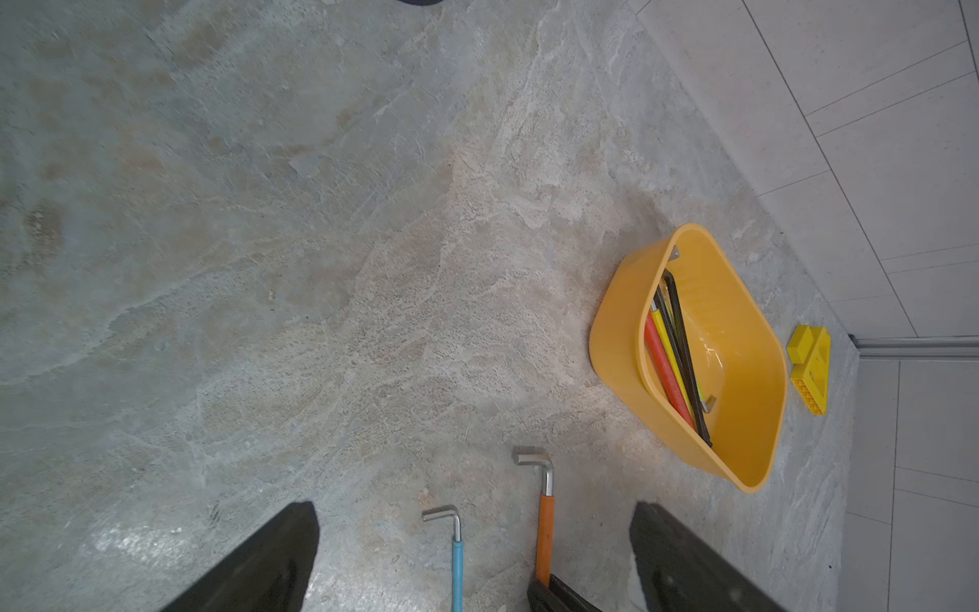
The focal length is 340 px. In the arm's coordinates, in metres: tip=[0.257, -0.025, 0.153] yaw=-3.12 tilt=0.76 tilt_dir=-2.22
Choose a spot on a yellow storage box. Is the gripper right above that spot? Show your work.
Yellow storage box: at (736, 347)
Where the gripper would land: (360, 427)
Gap right in the picture ≈ 0.417 m
Gap up in the picture ≈ 0.052 m
Picture right, in the arm's axes = (cos(yaw), sin(yaw)) = (cos(-3.12), sin(-3.12)) = (-1.000, -0.022)
Picture up, in the arm's axes = (-sin(yaw), cos(yaw)) = (0.022, -1.000)
Move = gap right * picture right + gap up * picture up = 0.417 * (-1.000, -0.022) + 0.052 * (0.022, -1.000) = (-0.416, -0.061) m
New position = tip + move = (0.257, -0.025) + (-0.416, -0.061) = (-0.159, -0.086) m
Length of the move = sqrt((-0.416)^2 + (-0.061)^2) = 0.420 m
Lined up (within 0.02 m)? 0.420 >= 0.02, so no
